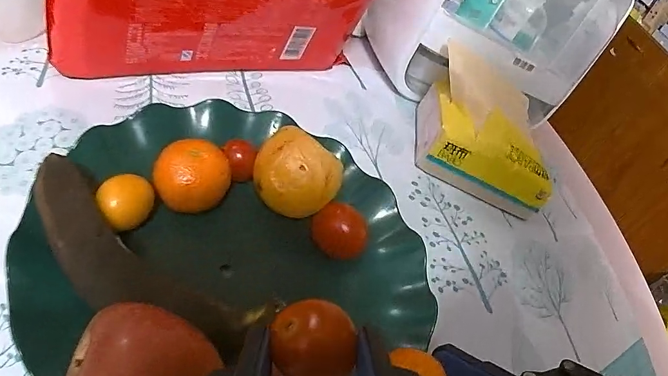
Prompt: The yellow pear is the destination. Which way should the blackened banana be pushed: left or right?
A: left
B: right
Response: B

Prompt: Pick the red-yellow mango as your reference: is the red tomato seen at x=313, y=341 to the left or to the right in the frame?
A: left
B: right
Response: B

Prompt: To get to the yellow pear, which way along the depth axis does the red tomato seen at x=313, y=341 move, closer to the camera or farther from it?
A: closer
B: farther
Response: B

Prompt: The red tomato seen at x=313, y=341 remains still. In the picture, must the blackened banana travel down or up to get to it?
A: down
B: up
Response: A

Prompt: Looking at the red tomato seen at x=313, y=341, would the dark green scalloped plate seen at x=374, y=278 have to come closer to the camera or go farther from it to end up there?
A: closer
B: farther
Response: A

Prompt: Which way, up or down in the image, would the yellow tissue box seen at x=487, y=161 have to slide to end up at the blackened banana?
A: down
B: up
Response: A

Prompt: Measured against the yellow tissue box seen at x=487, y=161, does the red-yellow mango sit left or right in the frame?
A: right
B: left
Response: B

